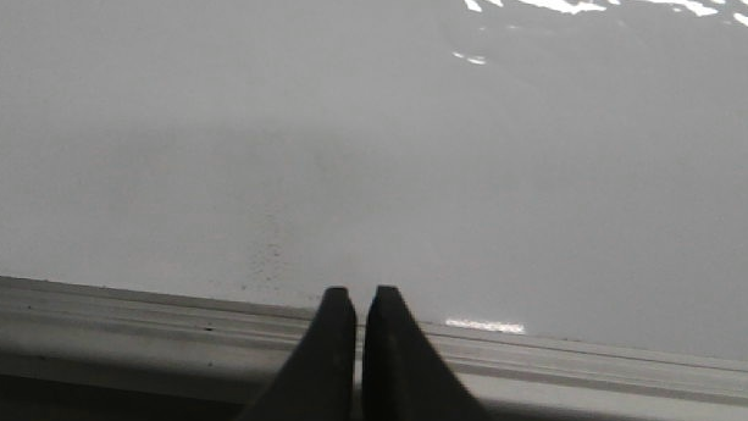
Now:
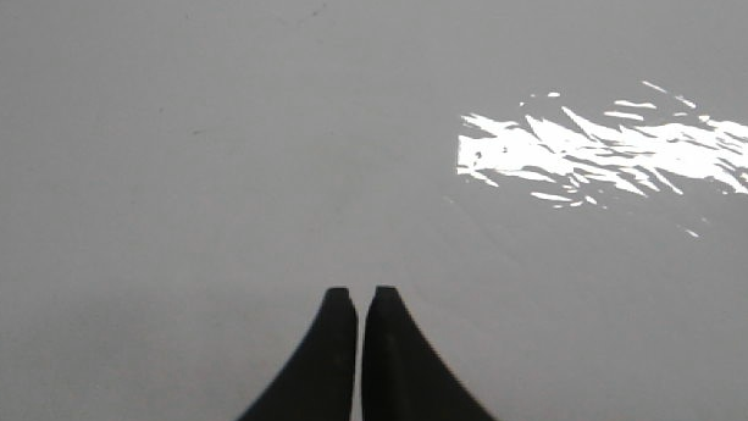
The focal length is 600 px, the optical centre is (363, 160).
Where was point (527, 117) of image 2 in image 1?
out of view
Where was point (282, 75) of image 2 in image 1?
out of view
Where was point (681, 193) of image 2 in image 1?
out of view
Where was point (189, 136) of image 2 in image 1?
out of view
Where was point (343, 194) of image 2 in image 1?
out of view
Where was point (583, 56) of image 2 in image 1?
out of view
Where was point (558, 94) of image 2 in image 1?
out of view
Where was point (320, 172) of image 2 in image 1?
out of view
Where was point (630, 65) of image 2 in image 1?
out of view
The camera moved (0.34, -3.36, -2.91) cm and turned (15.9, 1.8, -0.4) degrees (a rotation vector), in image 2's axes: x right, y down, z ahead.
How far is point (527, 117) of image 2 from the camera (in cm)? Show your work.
In image 1: out of view, so can't triangulate
Estimated depth ≈ 23.6 cm
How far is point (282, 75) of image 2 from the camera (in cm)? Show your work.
In image 1: out of view, so can't triangulate
Estimated depth ≈ 24.7 cm
